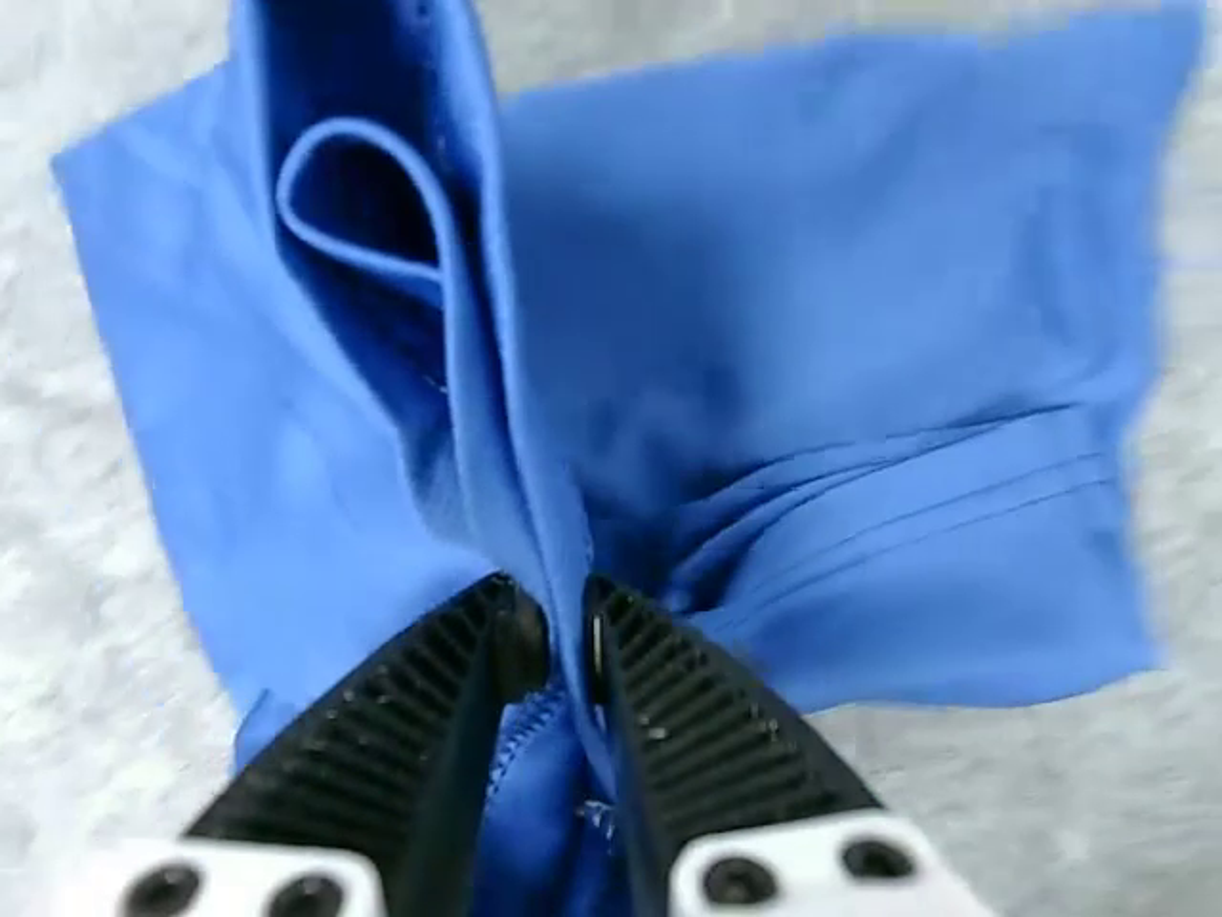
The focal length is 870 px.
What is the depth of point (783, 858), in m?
0.073
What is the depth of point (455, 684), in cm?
10.2
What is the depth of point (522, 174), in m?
0.186
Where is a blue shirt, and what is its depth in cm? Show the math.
Location: (823, 342)
Opposite edges: (140, 458), (1123, 458)
Size in the image = 1123 − 140 = 983 px
Real size ≈ 22.4 cm
Depth = focal length × real size / size in the image = 870 × 22.4 / 983 = 19.8 cm
